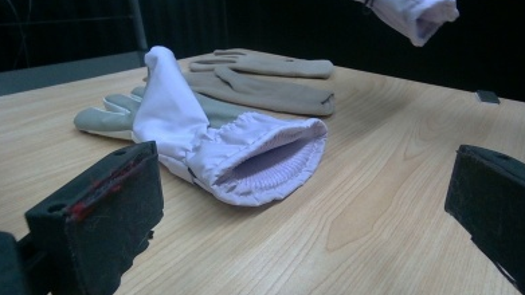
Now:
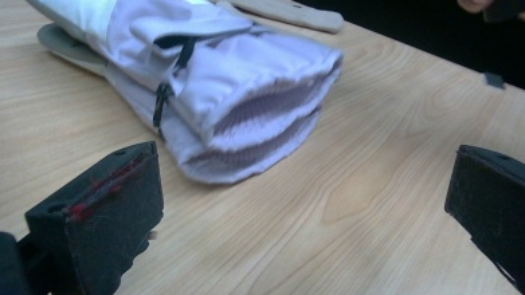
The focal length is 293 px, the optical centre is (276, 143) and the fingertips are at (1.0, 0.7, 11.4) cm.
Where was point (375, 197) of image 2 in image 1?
[377, 221]
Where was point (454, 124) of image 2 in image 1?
[451, 141]
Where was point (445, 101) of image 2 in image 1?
[440, 122]
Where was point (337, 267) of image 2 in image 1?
[345, 291]
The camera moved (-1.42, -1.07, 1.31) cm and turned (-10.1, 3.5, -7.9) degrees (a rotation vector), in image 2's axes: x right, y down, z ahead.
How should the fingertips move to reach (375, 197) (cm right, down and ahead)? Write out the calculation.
Same point in image 1: (377, 221)
Lens distortion: small
With the camera's turn undone = (377, 221) rotated by (10.1, -3.5, 7.9) degrees = (347, 178)
Parallax in x = 347 - 375 = -28 px
Pixels from centre = 347 - 276 = 71 px
Depth = (focal length * move right - pixels from centre * move ahead) / parallax = (293 * (-1.42) - 71 * 1.31) / (-28) = (-416.06 - 93.01) / (-28) = -509.07 / (-28) = 18.2 cm
Right of the camera = (x - centre x) * depth / focal length = (375 - 276) * 18.2 / 293 = 6.1 cm
Down from the camera = (y - centre y) * depth / focal length = (197 - 143) * 18.2 / 293 = 3.4 cm
From the fingertips = (right, down, depth) - fingertips = (6.1, 3.4, 18.2) - (1.0, 0.7, 11.4) = (5.1, 2.7, 6.8) cm
If I closed now, would that point be between the fingertips? no
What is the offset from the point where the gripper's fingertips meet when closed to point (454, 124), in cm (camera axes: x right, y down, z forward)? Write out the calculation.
Same point in image 1: (451, 141)
Lens distortion: small
With the camera's turn undone = (451, 141) rotated by (10.1, -3.5, 7.9) degrees = (431, 112)
Parallax in x = 431 - 454 = -23 px
Pixels from centre = 431 - 276 = 155 px
Depth = (focal length * move right - pixels from centre * move ahead) / parallax = (293 * (-1.42) - 155 * 1.31) / (-23) = (-416.06 - 203.05) / (-23) = -619.11 / (-23) = 26.9 cm
Right of the camera ~ 16.5 cm
Down from the camera ~ -1.8 cm
From the fingertips = (right, down, depth) - fingertips = (16.5, -1.8, 26.9) - (1.0, 0.7, 11.4) = (15.5, -2.5, 15.5) cm
If I closed now, would that point be between the fingertips? no
